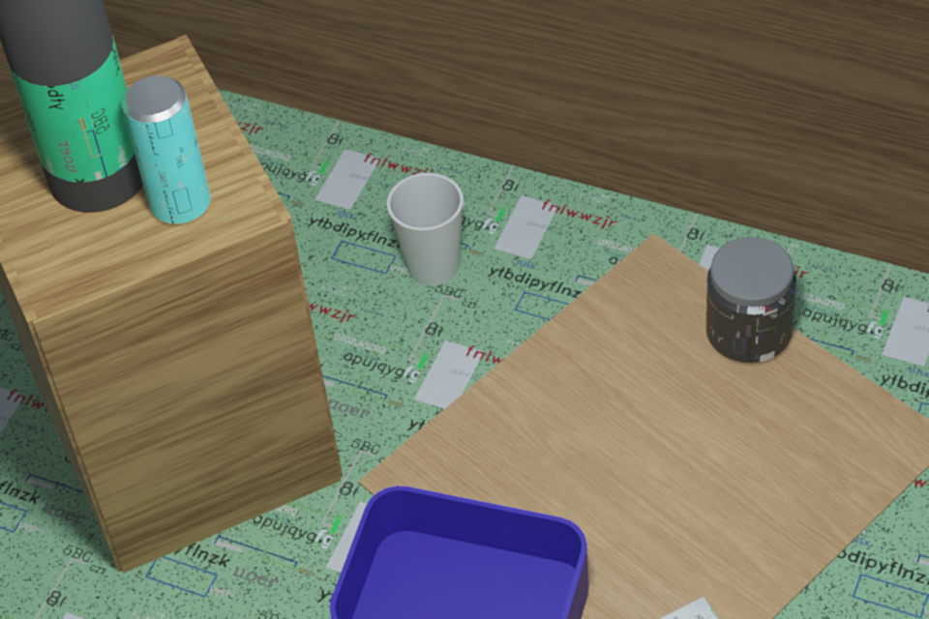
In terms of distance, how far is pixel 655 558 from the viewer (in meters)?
2.072

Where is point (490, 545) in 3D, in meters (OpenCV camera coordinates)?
(0.025, 0.228, 2.088)

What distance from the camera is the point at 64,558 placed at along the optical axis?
212.3 cm

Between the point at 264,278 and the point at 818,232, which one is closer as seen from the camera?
the point at 264,278

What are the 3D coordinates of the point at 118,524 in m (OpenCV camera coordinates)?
(-0.327, 0.203, 2.049)

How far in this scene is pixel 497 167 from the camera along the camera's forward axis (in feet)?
7.900

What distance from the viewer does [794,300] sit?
85.87 inches

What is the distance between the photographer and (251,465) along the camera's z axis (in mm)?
2075

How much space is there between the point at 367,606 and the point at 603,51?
6.114 feet

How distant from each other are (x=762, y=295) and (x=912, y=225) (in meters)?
1.388

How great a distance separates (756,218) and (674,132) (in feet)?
0.753

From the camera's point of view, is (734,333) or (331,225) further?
(331,225)

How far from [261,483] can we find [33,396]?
0.303 metres

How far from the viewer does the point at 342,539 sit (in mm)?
2115

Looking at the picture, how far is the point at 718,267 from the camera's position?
2.156 m

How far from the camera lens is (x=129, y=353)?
6.178 ft

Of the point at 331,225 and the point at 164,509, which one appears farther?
the point at 331,225
